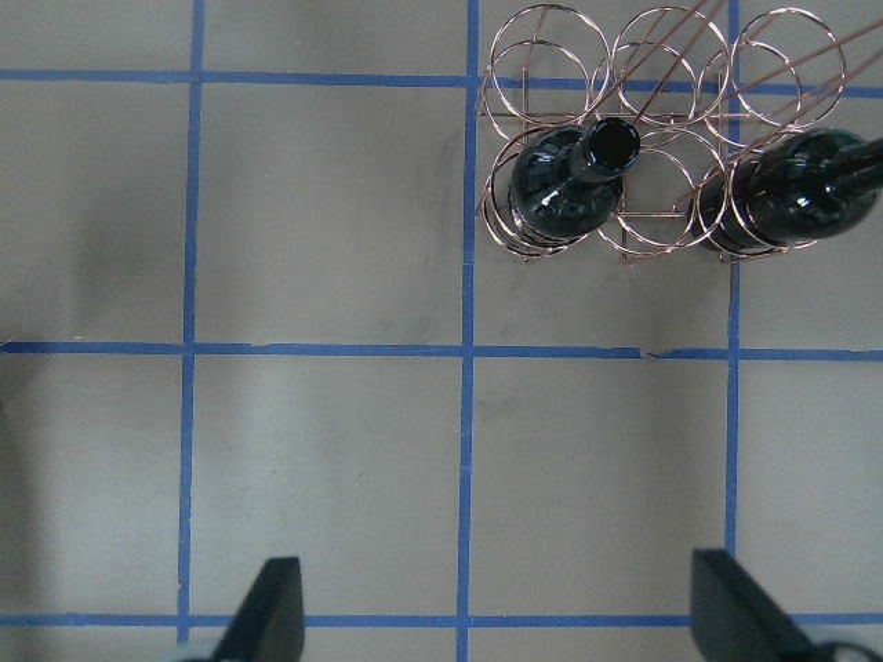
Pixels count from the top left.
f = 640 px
How far sideways, vertically and forward or back is the black wine bottle near (566, 186) from the tool tip, in cm? Digits only. Positive means right and down and forward. [6.0, -12.3, 23.0]
